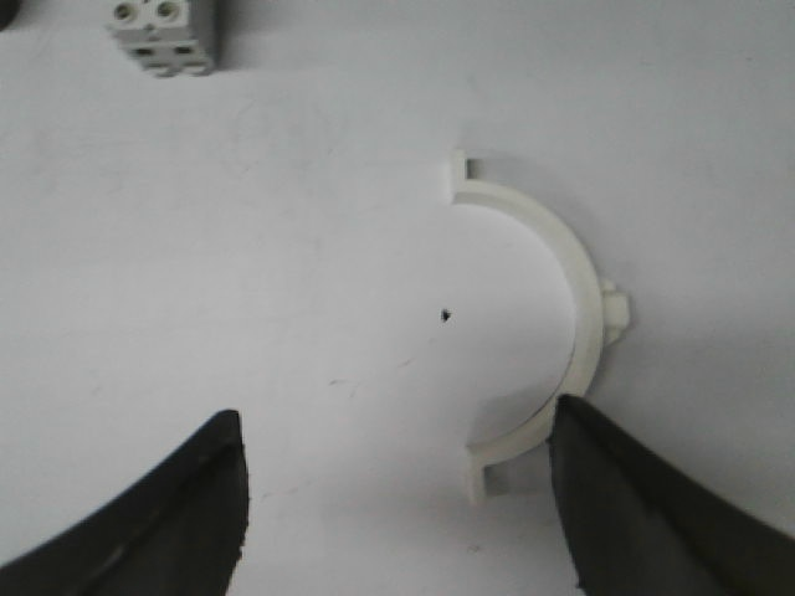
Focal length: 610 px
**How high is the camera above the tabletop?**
286 millimeters

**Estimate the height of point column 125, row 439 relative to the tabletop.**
0 millimeters

